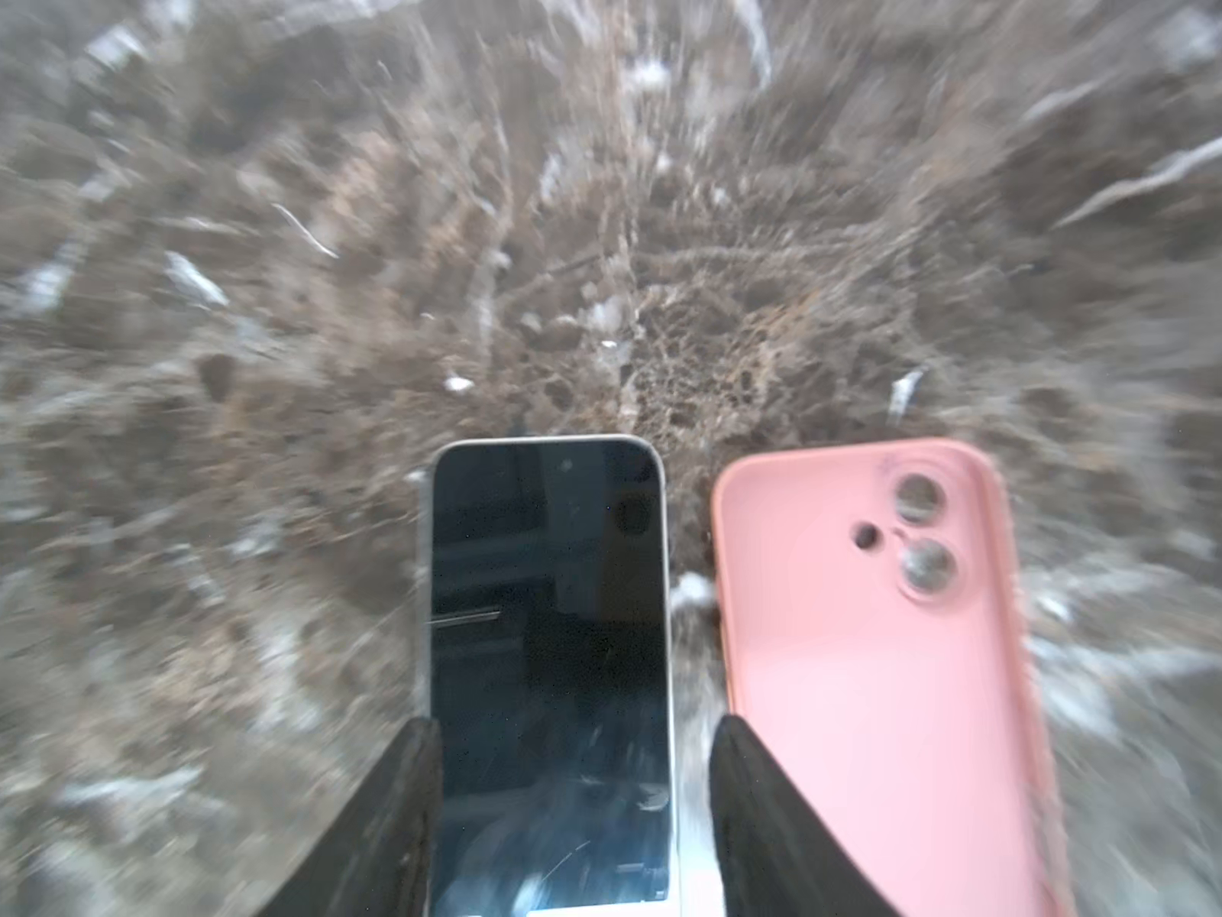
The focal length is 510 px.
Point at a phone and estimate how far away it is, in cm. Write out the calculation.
Location: (544, 682)
Edge pixels: (422, 681), (670, 674)
Apparent size = √((670 - 422)² + (681 - 674)²) = 248 px
True size ≈ 7.1 cm
Distance from the camera = focal length · true size / apparent size = 510 · 7.1 / 248 = 14.6 cm
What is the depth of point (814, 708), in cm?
14.2
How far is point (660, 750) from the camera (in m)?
0.140
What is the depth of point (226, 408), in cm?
17.3
